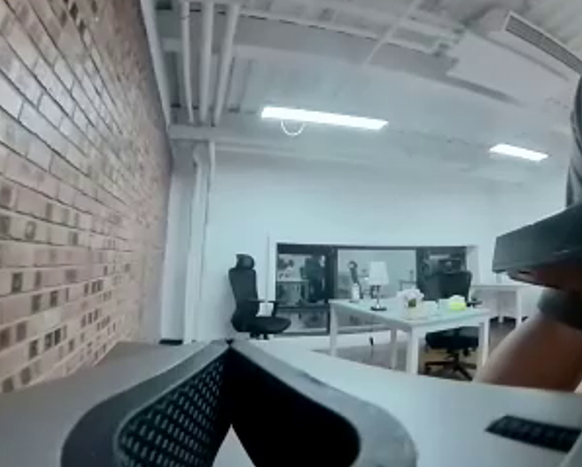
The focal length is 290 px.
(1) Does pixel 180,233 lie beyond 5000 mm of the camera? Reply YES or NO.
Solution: NO
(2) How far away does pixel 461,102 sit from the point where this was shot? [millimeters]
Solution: about 3010 mm
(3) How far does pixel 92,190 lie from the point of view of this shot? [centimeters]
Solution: about 90.2 cm
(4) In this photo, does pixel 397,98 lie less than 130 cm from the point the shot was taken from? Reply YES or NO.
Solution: NO
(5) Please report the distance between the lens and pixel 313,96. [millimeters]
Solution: about 3028 mm
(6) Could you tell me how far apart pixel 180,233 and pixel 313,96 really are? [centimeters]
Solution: about 221.8 cm
